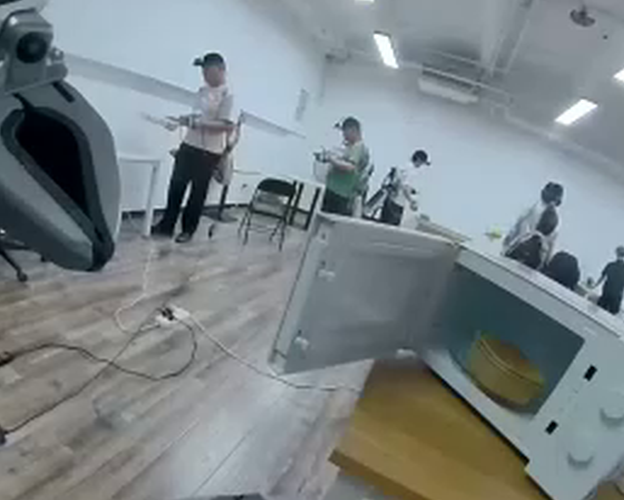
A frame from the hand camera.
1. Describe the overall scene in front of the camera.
The view is tilted and shows a bright room with white walls, ceiling lights and a wood-look floor, where several people are standing in the background. In the foreground, a microwave with its door open sits on a wooden surface with a round yellowish object inside. Cables run across the floor, and part of a dark grey gripper shows at the left edge.
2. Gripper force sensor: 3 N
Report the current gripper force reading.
3 N
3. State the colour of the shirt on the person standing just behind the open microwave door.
The shirt is green.
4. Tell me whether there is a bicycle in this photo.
No, there is no bicycle in view.
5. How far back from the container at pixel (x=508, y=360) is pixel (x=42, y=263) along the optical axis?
1.54m.
